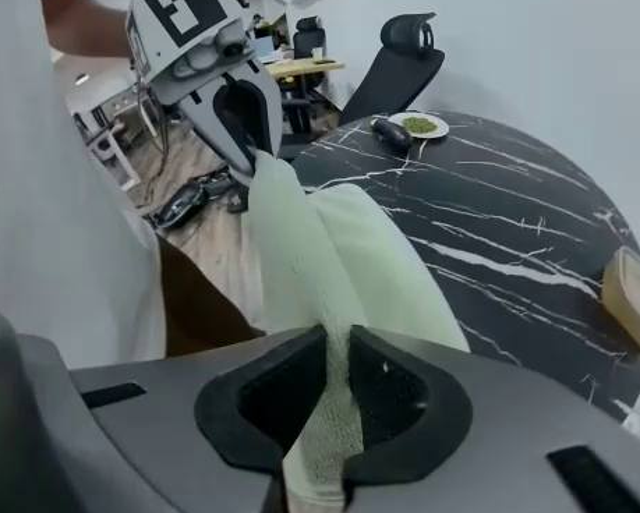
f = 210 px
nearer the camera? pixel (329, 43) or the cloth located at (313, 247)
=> The cloth located at (313, 247).
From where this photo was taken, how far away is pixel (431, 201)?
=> Around 29.9 centimetres.
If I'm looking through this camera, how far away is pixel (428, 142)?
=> Around 39.4 centimetres.
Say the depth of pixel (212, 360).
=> Around 6.9 centimetres.
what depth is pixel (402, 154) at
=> Around 38.0 centimetres.
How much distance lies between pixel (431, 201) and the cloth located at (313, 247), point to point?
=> Around 26.1 centimetres.
